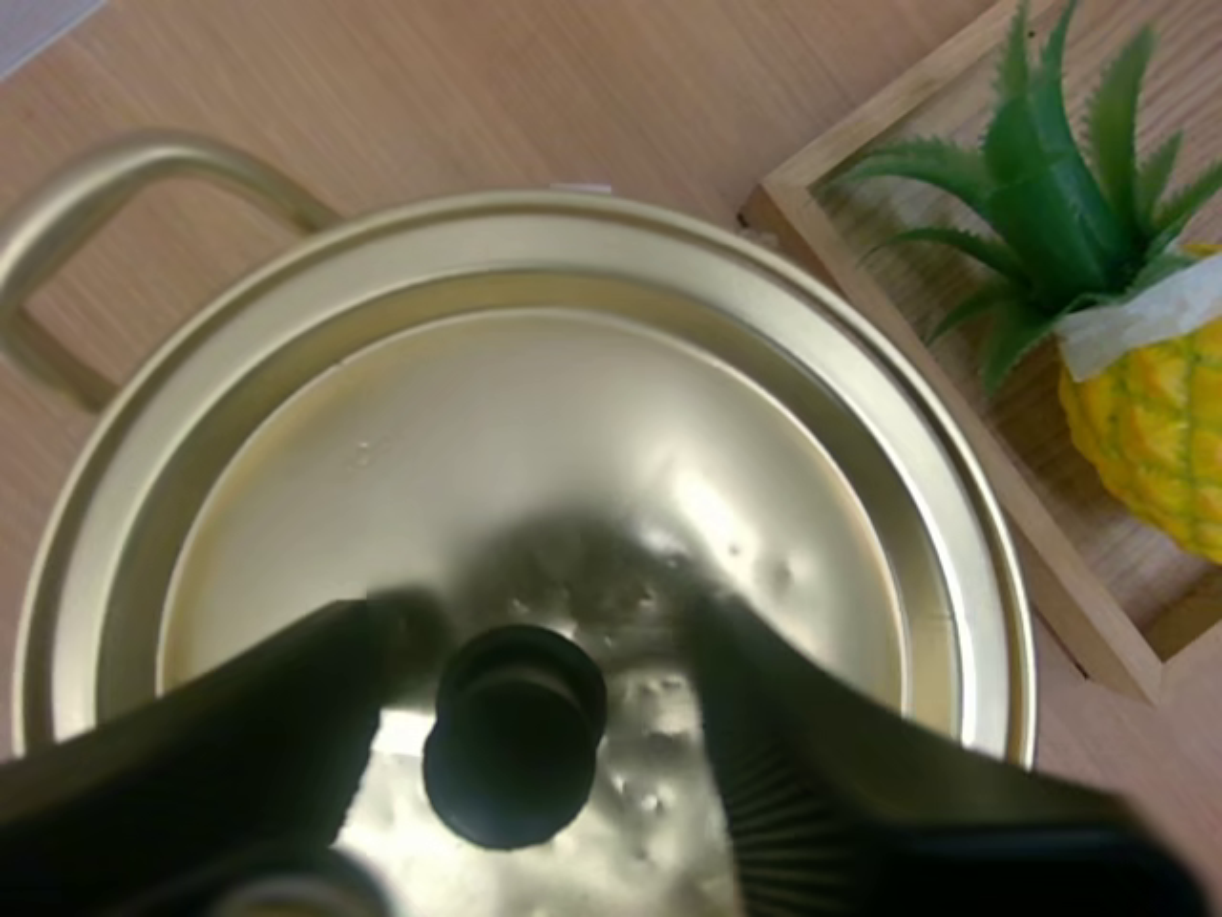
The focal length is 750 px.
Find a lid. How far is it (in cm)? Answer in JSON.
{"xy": [562, 411], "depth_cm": 13.0}
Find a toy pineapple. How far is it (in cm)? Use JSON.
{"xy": [1093, 268], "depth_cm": 15.0}
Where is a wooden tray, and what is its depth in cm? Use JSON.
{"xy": [1131, 602], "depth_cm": 19.6}
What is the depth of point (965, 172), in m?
0.150
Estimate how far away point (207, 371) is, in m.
0.123
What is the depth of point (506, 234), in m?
0.124
